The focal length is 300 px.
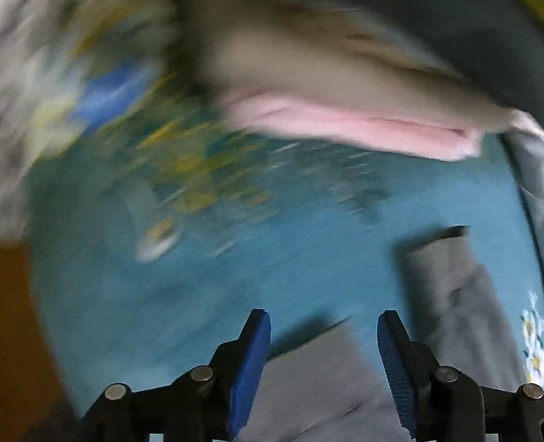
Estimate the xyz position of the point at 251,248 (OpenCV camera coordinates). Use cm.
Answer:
(-1.4, 1.9, 20.9)

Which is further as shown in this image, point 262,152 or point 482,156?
point 482,156

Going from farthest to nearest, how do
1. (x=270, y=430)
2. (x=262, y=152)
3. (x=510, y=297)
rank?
(x=510, y=297) → (x=262, y=152) → (x=270, y=430)

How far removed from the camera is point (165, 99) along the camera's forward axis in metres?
0.21

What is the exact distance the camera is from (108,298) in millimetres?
171

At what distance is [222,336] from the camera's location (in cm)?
18.7

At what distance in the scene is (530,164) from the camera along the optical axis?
37.1cm

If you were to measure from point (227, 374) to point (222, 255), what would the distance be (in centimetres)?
12.7

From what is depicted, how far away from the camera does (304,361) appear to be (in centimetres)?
19.6

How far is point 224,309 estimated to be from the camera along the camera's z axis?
0.631ft

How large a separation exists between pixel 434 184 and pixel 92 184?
323 mm

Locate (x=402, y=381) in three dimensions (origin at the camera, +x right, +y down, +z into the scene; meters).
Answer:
(0.037, 0.048, 0.074)

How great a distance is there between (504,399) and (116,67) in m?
0.30

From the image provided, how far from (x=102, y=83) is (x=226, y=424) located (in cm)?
24.2

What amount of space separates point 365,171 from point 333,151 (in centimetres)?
3.5

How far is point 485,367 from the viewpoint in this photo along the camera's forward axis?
0.782ft

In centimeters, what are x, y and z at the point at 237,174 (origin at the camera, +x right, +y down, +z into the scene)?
(-2.6, -3.4, 21.9)

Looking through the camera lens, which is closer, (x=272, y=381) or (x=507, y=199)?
(x=272, y=381)

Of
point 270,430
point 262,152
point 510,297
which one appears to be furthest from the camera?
point 510,297

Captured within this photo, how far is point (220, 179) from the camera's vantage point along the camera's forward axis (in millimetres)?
214

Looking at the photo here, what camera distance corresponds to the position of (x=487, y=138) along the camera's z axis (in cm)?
37.4

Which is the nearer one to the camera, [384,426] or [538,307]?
[384,426]

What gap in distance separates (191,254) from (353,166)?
0.16 meters
